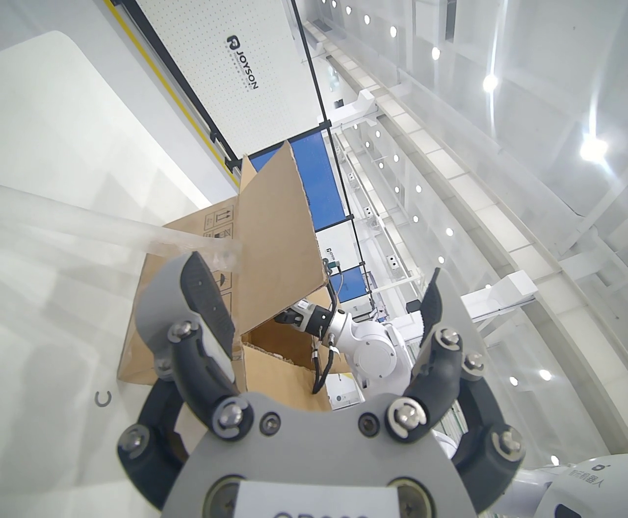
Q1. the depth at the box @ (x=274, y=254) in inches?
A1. 10 in.

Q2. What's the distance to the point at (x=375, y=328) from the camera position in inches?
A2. 17 in.

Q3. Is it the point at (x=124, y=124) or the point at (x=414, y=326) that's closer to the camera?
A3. The point at (x=124, y=124).

